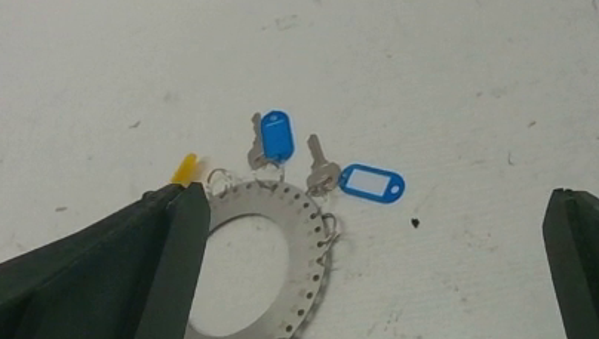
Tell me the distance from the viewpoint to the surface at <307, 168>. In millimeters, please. 468
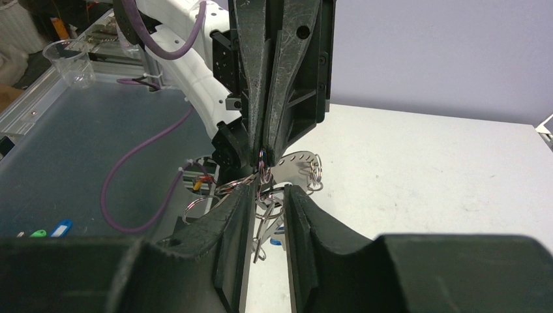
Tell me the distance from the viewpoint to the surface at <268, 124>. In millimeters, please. 146
